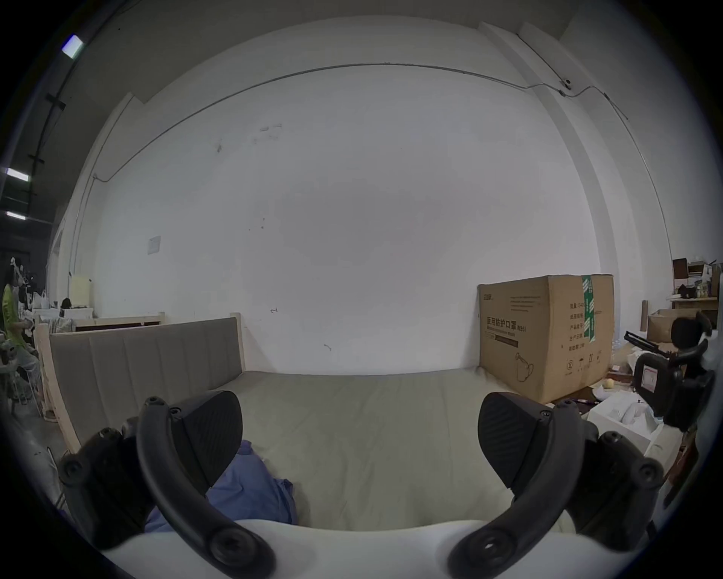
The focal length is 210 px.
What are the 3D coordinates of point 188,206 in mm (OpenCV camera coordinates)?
(-1455, -710, 1319)

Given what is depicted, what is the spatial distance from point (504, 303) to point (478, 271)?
335mm

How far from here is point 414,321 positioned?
119.8cm

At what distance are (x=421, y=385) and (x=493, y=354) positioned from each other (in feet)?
1.429

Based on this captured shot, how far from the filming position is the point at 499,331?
93.5cm

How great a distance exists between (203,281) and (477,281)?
185.6cm

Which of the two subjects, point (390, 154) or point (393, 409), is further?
point (390, 154)

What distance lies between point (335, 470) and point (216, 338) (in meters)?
0.948

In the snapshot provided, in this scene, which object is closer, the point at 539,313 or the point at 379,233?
the point at 539,313

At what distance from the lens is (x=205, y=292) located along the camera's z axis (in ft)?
4.207

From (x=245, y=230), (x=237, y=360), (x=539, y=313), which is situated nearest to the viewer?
(x=539, y=313)

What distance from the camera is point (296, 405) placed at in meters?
0.796

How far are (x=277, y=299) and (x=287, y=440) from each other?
88.0 cm

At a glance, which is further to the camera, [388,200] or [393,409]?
[388,200]

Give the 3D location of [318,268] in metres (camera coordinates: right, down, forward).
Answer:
(-0.258, -0.128, 1.248)

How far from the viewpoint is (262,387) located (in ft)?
3.143

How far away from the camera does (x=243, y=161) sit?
4.312 ft

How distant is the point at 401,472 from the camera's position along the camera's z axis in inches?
15.68

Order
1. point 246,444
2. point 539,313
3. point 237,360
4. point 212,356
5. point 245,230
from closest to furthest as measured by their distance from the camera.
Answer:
point 246,444 → point 539,313 → point 212,356 → point 237,360 → point 245,230

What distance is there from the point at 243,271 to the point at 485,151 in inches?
75.47

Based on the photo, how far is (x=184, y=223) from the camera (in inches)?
51.75

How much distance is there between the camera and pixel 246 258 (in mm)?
1279

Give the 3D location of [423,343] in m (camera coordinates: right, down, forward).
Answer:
(0.358, 0.311, 1.189)
